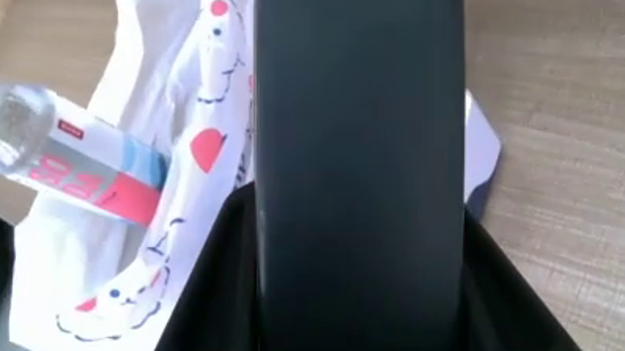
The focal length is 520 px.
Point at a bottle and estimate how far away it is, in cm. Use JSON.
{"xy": [46, 144], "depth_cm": 28.2}
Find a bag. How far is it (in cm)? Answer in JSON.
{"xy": [186, 46], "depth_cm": 44.0}
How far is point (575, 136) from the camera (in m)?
0.28
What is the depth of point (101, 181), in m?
0.31
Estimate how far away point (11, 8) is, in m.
0.73
